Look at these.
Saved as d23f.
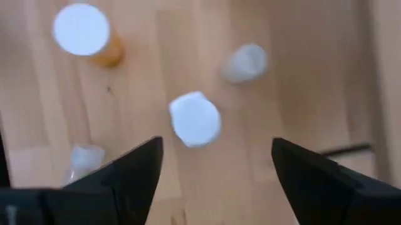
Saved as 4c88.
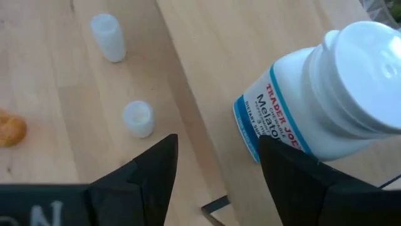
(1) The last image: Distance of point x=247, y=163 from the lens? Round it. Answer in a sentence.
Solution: Point x=247, y=163 sits about 5 inches away.
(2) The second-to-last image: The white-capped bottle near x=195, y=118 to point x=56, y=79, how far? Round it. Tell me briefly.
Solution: 7 inches
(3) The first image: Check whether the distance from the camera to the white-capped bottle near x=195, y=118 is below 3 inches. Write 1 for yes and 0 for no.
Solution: 0
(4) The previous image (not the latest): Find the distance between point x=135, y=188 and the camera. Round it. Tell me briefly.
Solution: About 3 inches from the camera.
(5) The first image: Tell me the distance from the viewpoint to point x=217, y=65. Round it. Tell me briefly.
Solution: About 10 inches from the camera.
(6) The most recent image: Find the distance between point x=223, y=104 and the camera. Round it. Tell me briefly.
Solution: 6 inches.
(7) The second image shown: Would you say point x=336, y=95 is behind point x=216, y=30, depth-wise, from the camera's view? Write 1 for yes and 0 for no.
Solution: 0
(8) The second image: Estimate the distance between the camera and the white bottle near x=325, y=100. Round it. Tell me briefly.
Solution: 3 inches.
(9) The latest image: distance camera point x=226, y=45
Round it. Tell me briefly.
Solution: Maybe 6 inches.
